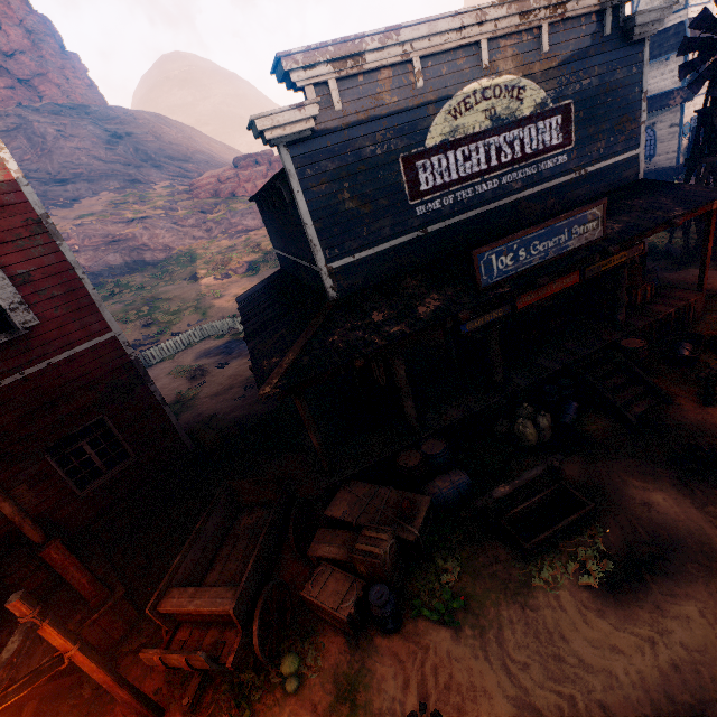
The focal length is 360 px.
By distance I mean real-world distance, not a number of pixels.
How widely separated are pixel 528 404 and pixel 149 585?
33.0ft

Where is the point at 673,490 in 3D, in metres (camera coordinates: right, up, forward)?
(5.85, -2.44, 6.65)

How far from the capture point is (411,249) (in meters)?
8.87

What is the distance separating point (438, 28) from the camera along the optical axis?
7191 millimetres

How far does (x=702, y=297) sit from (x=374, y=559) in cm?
1186

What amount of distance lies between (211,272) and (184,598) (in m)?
32.6

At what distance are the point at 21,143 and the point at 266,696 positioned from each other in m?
73.8

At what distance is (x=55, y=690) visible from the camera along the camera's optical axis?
6430 millimetres

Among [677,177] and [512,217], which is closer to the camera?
[512,217]

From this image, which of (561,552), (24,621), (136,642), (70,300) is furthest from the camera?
(70,300)

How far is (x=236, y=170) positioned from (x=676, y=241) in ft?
179

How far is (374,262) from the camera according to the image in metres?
8.66

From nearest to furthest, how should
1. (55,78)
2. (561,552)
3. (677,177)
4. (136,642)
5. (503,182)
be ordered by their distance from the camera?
(561,552) < (136,642) < (503,182) < (677,177) < (55,78)

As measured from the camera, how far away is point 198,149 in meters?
68.4

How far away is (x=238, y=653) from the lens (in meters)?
5.41

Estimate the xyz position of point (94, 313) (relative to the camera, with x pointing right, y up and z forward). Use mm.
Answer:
(-6422, 1104, 8727)

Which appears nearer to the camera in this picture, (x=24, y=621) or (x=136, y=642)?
(x=24, y=621)

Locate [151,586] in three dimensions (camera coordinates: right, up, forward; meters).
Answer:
(-4.64, -5.11, 8.04)

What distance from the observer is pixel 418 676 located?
5.33 meters

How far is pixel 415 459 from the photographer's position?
791 centimetres

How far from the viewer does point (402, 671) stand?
544 cm

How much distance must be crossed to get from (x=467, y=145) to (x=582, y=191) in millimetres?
4001

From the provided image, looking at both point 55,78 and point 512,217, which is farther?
point 55,78
